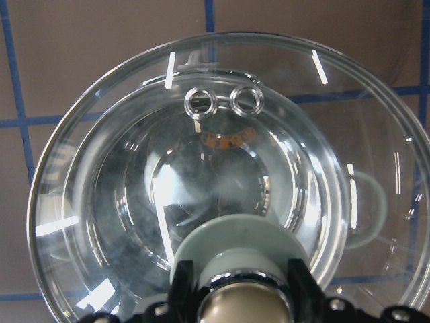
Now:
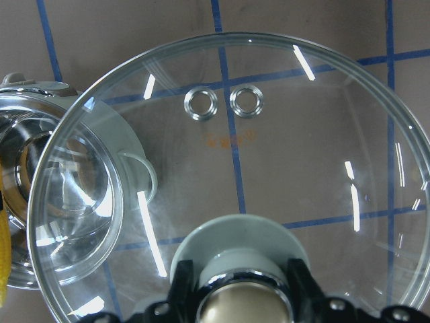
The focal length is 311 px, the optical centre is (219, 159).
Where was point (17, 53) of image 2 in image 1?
[167, 32]
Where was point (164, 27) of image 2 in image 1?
[360, 14]
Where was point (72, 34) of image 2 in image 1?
[242, 13]
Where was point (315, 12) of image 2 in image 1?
out of view
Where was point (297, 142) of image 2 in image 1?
out of view
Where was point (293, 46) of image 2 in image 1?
moved
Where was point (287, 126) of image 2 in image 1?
out of view
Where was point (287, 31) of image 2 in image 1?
out of view
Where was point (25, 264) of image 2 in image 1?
hidden
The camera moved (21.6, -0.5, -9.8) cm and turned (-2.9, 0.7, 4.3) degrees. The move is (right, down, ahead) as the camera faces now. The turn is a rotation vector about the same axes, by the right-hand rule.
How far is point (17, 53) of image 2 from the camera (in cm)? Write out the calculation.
Same point in image 1: (167, 32)
Lens distortion: small
With the camera's turn undone = (167, 32) rotated by (2.9, -0.7, -4.3) degrees = (152, 17)
Disparity in x = 152 - 17 = 135 px
Pixels from centre = 152 - 219 = -67 px
Depth = (focal length * move right - pixels from centre * move ahead) / disparity = (311 * 21.6 - (-67) * (-9.8)) / 135 = (6717.6 - 656.6) / 135 = 6061 / 135 = 44.9 cm
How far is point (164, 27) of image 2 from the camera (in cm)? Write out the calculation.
Same point in image 1: (360, 14)
Lens distortion: small
With the camera's turn undone = (360, 14) rotated by (2.9, -0.7, -4.3) degrees = (347, -15)
Disparity in x = 347 - 164 = 183 px
Pixels from centre = 347 - 219 = 128 px
Depth = (focal length * move right - pixels from centre * move ahead) / disparity = (311 * 21.6 - 128 * (-9.8)) / 183 = (6717.6 - (-1254.4)) / 183 = 7972 / 183 = 43.6 cm
